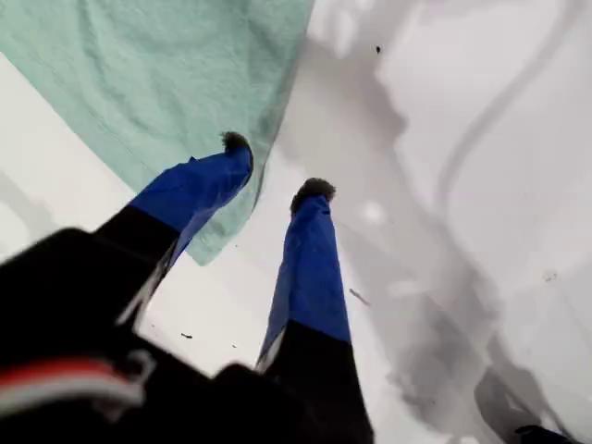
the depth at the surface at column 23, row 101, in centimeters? 33.9
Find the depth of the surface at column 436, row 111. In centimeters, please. 22.2
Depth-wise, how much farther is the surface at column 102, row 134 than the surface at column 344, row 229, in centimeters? 5.1
